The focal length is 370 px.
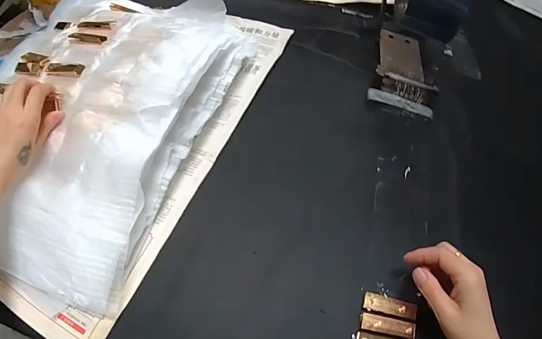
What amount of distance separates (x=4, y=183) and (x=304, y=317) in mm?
329

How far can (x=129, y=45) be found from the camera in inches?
15.84

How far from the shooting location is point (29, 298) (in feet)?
1.009

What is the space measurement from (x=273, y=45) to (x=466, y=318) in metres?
0.438

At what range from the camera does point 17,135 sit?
307 mm

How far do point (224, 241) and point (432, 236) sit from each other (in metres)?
0.237

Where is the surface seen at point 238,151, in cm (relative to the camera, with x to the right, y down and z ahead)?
(-3.8, -2.1, 43.7)

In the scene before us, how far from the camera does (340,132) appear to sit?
0.464 metres

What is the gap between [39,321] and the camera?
0.298 metres

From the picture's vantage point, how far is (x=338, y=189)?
418 mm

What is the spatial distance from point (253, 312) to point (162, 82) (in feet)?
0.811

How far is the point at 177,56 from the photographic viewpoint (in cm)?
37.8

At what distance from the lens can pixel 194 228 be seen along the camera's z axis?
1.247ft

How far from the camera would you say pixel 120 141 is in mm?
335

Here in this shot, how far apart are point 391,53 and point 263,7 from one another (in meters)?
0.224

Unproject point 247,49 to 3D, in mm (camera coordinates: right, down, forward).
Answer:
(-26, -171, 506)

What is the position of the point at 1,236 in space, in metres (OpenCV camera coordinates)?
(-0.286, 0.061, 0.312)
